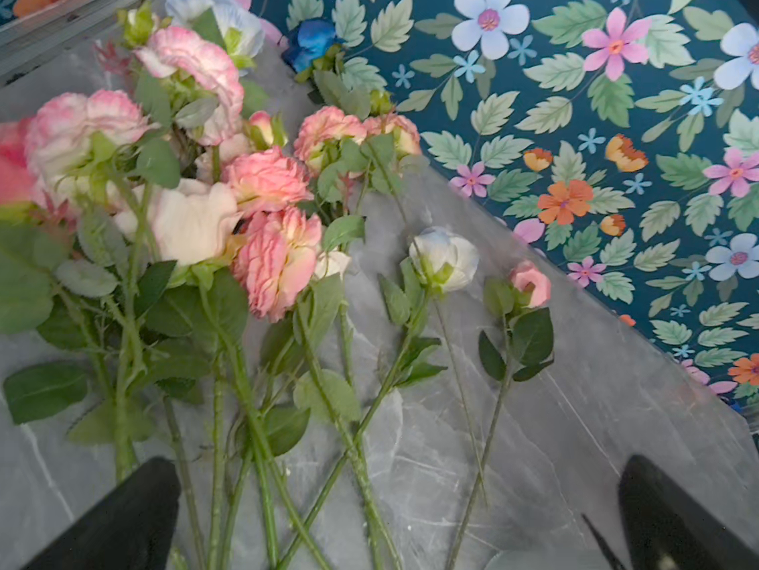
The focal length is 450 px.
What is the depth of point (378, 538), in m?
0.32
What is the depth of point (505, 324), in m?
0.51
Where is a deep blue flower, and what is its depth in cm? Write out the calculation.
Position in the image: (311, 42)
Opposite edges: (286, 63), (331, 22)
Size in the image = √((331 - 286)² + (63 - 22)²) = 61 px
Actual size ≈ 6.7 cm
Distance = focal length × actual size / size in the image = 450 × 6.7 / 61 = 49.4 cm
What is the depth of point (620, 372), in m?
0.65
